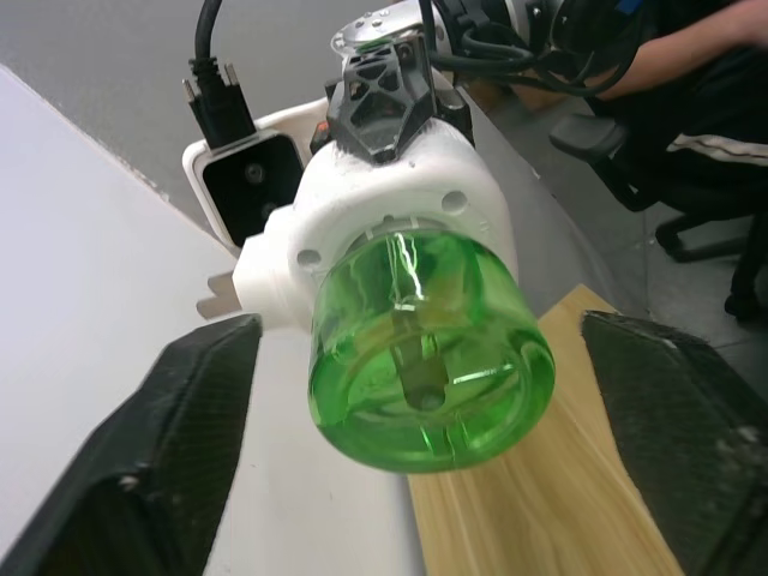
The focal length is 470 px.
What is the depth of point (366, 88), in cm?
13.6
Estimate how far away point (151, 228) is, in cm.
63.5
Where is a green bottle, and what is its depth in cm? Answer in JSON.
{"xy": [433, 366], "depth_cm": 9.2}
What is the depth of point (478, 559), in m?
0.417
